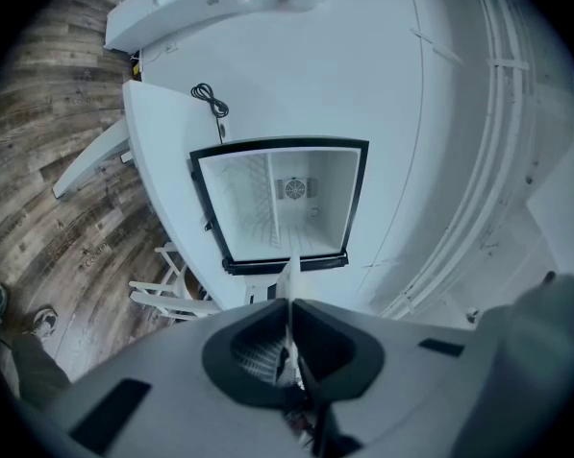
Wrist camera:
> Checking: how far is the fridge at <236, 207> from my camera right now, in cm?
The estimated depth of the fridge at <236, 207> from the camera is 56.8 cm.
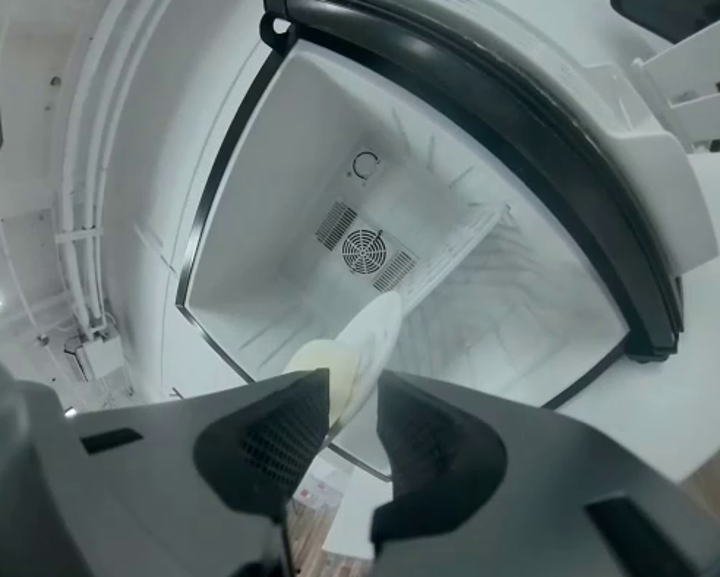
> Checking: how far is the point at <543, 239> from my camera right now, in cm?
The estimated depth of the point at <543, 239> from the camera is 15.7 cm.
